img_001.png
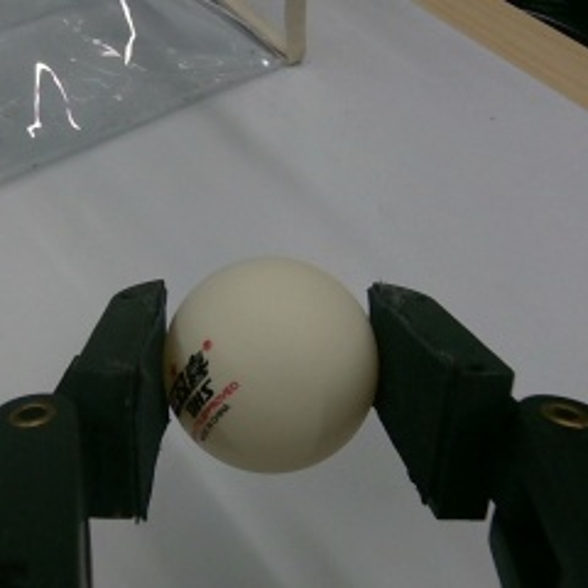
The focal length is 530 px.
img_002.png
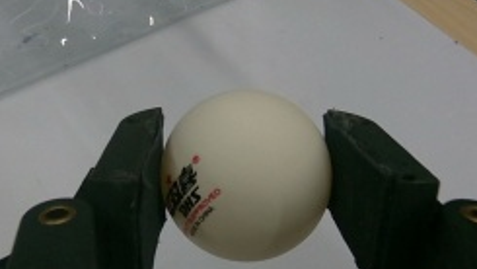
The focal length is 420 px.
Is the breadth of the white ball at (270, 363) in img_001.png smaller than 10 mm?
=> No
